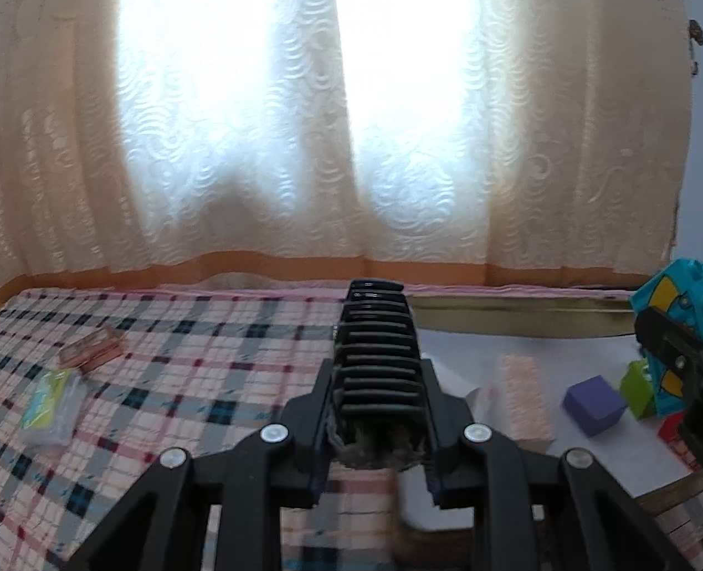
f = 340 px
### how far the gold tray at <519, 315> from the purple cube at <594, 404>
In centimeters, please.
11.2 cm

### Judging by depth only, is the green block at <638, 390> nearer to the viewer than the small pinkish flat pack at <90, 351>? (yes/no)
Yes

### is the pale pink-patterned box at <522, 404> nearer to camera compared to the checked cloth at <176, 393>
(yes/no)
Yes

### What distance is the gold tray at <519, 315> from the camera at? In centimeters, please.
27.7 cm

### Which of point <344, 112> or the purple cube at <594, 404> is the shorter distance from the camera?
The purple cube at <594, 404>

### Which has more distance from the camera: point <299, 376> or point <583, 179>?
Point <583, 179>

